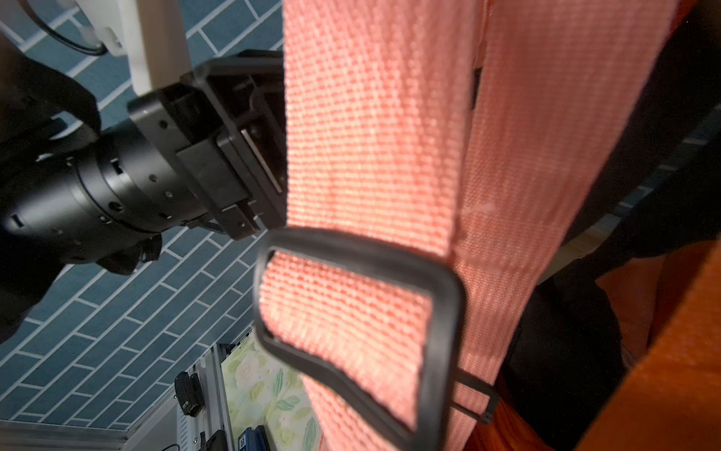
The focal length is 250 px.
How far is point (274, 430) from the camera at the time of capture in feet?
0.209

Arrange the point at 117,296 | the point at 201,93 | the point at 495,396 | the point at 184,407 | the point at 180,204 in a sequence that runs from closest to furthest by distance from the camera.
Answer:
the point at 495,396 < the point at 201,93 < the point at 180,204 < the point at 117,296 < the point at 184,407

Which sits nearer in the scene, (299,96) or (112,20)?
(299,96)

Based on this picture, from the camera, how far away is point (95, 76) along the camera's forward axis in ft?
1.201

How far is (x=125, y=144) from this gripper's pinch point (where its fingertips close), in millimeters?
133

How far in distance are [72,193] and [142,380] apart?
715 millimetres

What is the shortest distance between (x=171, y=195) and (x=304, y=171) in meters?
0.092

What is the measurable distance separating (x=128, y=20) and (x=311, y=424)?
48.8 centimetres

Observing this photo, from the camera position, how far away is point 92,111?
0.372 ft

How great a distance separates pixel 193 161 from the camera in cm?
10.5

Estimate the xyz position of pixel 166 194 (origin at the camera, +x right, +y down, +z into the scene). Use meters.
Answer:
(-0.089, -0.017, 0.114)

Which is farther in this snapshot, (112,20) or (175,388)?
(175,388)

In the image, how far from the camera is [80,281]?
457 millimetres

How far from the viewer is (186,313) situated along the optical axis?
1.916 ft

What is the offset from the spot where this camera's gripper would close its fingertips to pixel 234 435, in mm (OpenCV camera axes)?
(-251, 312, 392)

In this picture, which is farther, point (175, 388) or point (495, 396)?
point (175, 388)

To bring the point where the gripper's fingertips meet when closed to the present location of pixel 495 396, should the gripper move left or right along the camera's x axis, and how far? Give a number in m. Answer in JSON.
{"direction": "right", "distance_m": 0.041}

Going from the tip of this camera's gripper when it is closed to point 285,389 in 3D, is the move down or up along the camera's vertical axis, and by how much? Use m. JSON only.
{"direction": "down", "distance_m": 0.231}

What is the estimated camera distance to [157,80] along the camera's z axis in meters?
0.104

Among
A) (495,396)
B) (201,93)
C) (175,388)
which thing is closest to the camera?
(495,396)

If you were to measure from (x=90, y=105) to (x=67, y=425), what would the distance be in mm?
811

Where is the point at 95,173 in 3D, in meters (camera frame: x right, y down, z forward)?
(-0.114, -0.024, 0.107)

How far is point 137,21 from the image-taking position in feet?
0.328

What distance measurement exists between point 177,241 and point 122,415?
45.3 centimetres

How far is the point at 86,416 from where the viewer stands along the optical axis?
22.22 inches

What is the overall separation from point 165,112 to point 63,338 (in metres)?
0.667

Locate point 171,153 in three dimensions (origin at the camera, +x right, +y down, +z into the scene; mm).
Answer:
(-78, -30, 102)
